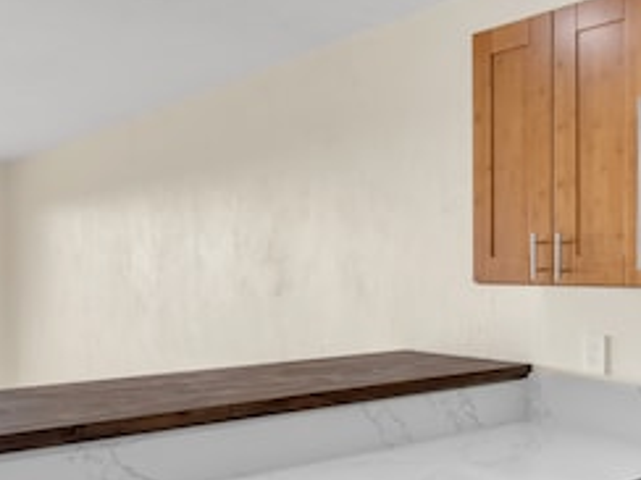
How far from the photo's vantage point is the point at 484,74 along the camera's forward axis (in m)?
2.26

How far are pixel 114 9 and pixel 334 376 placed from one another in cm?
156

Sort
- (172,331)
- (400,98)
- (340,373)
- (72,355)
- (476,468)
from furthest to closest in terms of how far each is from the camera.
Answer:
(72,355) → (172,331) → (400,98) → (340,373) → (476,468)

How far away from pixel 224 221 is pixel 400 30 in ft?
4.60

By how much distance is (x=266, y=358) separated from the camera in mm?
3759

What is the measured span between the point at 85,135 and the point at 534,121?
3.81m

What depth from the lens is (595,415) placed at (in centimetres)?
226

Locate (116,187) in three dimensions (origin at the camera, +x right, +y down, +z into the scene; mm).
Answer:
(-1155, -283, 5034)

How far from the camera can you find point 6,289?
6507mm

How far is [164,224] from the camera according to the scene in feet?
14.9

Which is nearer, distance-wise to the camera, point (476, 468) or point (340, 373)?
point (476, 468)

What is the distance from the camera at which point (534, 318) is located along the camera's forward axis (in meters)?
2.50

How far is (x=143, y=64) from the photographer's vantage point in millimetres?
3733

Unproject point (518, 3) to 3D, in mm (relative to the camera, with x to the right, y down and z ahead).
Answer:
(614, -714, 2619)

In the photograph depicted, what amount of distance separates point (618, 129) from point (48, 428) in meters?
1.38

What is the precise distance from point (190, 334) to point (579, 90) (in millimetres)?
2755

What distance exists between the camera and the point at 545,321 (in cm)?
246

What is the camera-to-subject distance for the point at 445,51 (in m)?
2.87

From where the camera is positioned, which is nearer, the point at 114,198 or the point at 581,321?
the point at 581,321

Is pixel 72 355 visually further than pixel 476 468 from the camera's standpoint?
Yes

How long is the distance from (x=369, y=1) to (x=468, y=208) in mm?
764

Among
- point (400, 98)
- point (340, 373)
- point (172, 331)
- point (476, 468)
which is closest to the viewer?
point (476, 468)

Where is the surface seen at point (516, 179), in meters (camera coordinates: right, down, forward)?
(0.51, -0.15, 2.15)
